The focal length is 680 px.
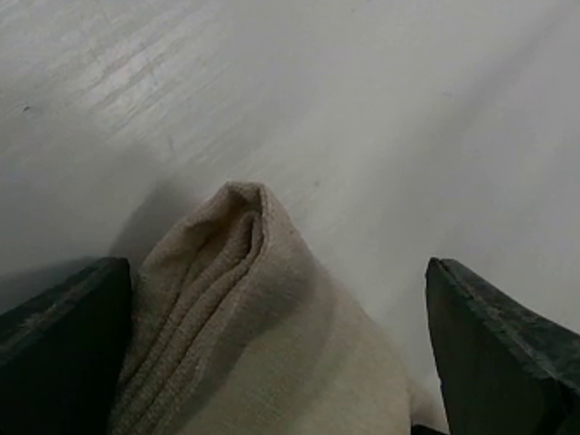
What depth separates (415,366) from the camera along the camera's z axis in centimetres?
25.8

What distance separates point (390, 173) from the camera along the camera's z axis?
0.212 m

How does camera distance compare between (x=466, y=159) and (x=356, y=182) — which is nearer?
(x=356, y=182)

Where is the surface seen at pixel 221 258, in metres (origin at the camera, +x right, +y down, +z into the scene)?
(-0.015, 0.009, 0.152)

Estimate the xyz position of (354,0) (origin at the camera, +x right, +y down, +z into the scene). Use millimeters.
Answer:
(17, -58, 177)

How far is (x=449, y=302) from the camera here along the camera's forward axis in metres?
0.122

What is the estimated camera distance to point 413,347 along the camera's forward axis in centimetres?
25.4

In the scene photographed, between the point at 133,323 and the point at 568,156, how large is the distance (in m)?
0.228

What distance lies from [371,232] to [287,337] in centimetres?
6.2

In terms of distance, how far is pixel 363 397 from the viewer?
0.624ft

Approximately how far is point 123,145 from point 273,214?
0.118ft

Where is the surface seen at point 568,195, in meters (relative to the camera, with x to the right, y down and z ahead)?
(0.132, -0.010, 0.316)

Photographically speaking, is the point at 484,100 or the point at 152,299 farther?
the point at 484,100

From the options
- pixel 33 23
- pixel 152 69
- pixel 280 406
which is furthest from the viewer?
pixel 280 406

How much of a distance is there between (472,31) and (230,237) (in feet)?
0.389

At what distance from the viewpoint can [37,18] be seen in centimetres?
12.1

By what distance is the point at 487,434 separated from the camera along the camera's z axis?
0.099 metres

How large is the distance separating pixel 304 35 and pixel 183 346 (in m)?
0.081

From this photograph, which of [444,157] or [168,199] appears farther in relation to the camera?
[444,157]

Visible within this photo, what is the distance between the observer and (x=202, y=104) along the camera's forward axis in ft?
0.502

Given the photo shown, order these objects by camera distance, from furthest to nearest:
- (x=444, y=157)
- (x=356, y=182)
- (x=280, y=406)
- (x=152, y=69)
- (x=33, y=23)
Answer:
(x=444, y=157)
(x=356, y=182)
(x=280, y=406)
(x=152, y=69)
(x=33, y=23)

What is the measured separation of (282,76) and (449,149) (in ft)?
0.284

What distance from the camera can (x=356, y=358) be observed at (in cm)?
18.6
